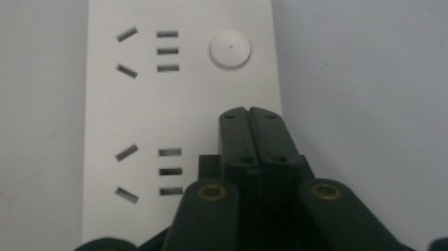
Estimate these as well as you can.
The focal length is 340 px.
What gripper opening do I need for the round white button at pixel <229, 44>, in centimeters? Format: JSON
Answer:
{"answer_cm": 1.4}
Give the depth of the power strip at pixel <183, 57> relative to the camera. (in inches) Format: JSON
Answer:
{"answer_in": 4.8}
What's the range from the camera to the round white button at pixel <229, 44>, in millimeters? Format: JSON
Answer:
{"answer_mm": 122}
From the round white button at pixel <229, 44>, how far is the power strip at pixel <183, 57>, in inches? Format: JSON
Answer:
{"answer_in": 0.7}
